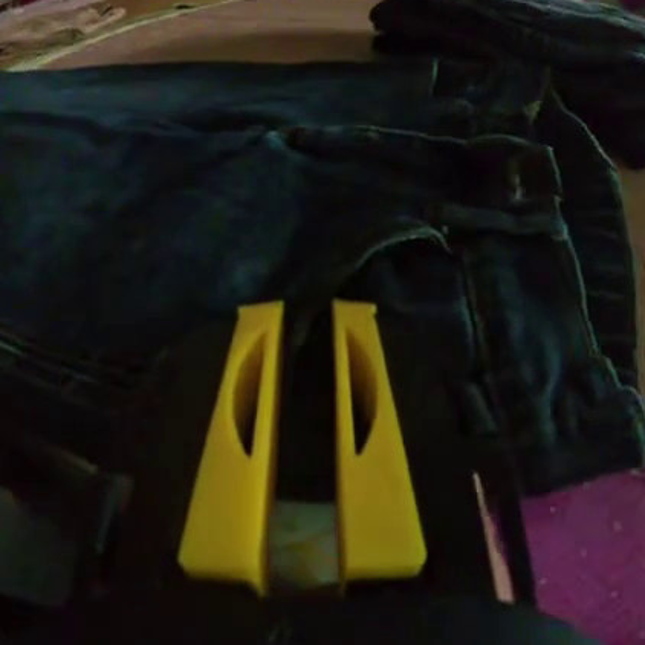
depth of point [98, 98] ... 48.2 centimeters
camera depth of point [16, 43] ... 76.0 centimeters
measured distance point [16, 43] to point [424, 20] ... 95.4 centimeters
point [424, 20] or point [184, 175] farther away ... Point [424, 20]
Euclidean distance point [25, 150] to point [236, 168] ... 22.5 centimeters
